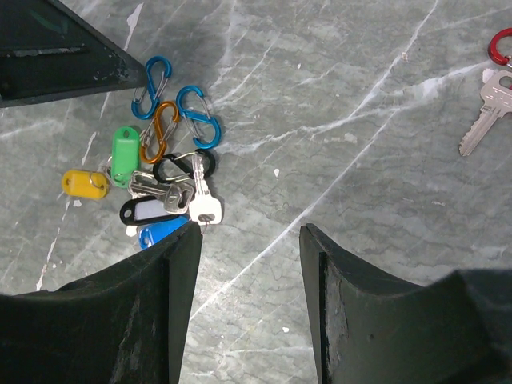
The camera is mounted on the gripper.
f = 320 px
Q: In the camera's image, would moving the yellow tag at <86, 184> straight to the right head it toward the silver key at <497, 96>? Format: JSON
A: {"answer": "yes"}
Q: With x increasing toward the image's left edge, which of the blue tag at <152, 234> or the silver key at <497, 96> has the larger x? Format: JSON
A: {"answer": "the blue tag"}
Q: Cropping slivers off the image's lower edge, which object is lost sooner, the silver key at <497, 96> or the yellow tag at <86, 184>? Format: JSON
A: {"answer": "the yellow tag"}
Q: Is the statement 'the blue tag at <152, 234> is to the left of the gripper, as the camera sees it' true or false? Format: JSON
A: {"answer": "true"}
